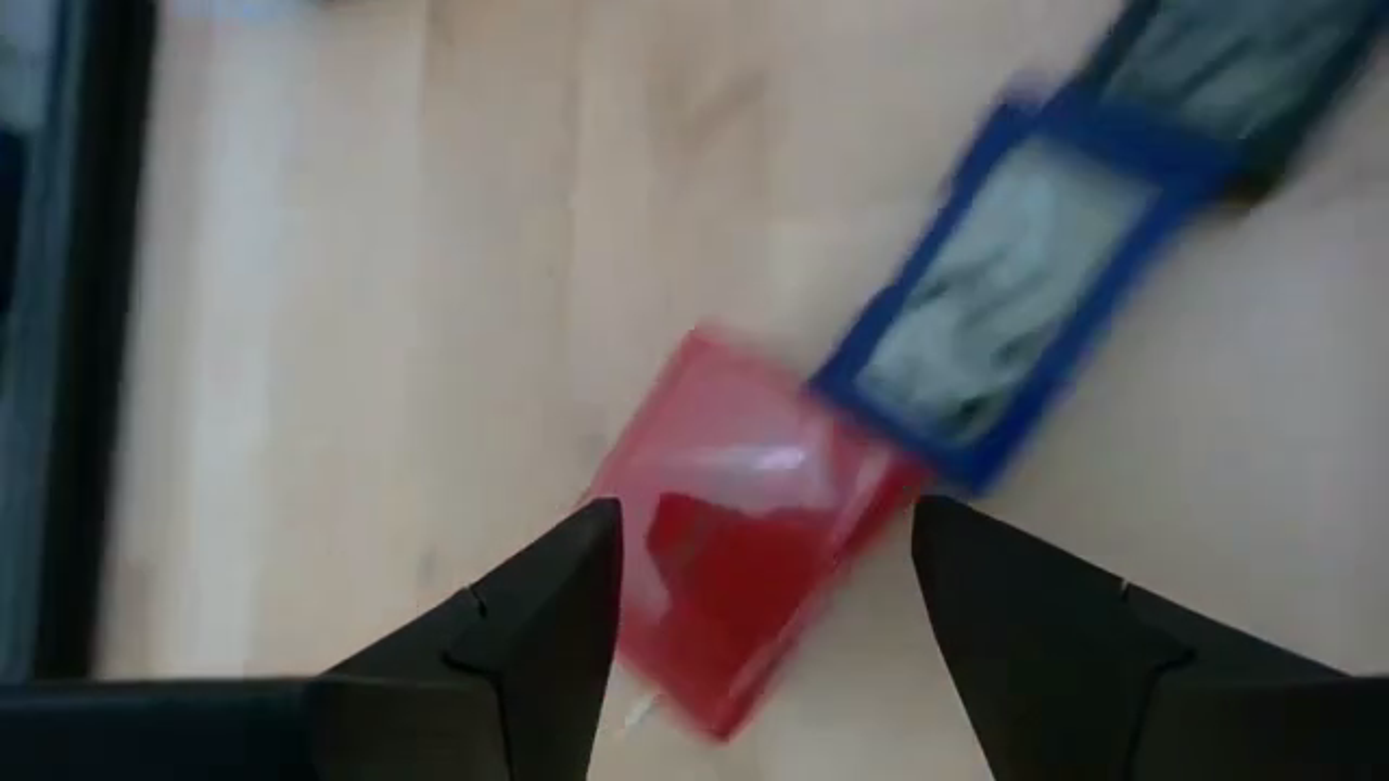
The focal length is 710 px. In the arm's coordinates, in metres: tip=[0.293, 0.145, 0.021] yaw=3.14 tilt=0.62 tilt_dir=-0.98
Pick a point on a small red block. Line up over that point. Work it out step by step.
Small red block: at (747, 541)
Going straight down, the gripper lands at: (771, 520)
Offset right in the picture ≈ -0.004 m
Offset up in the picture ≈ -0.004 m
Picture right, in the arm's axes = (cos(yaw), sin(yaw)) = (cos(3.14), sin(3.14)) = (-1.000, 0.002)
Picture up, in the arm's axes = (-sin(yaw), cos(yaw)) = (-0.002, -1.000)
Move = offset right × picture right + offset up × picture up = -0.004 × (-1.000, 0.002) + (-0.004) × (-0.002, -1.000) = (0.004, 0.004) m
New position = tip + move = (0.293, 0.145) + (0.004, 0.004) = (0.297, 0.149) m
Length of the move = √(0.004² + 0.004²) = 0.006 m
Lined up before moving (within 0.02 m)? 0.006 < 0.02, so yes
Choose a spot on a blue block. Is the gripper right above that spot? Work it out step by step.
Blue block: at (1010, 304)
Going straight down, the gripper lands at: (771, 520)
Offset right in the picture ≈ 0.038 m
Offset up in the picture ≈ 0.034 m
Picture right, in the arm's axes = (cos(yaw), sin(yaw)) = (cos(3.14), sin(3.14)) = (-1.000, 0.002)
Picture up, in the arm's axes = (-sin(yaw), cos(yaw)) = (-0.002, -1.000)
Move = offset right × picture right + offset up × picture up = 0.038 × (-1.000, 0.002) + 0.034 × (-0.002, -1.000) = (-0.038, -0.034) m
New position = tip + move = (0.293, 0.145) + (-0.038, -0.034) = (0.255, 0.111) m
Length of the move = √((-0.038)² + (-0.034)²) = 0.051 m
Lined up (within 0.02 m)? 0.051 ≥ 0.02, so no
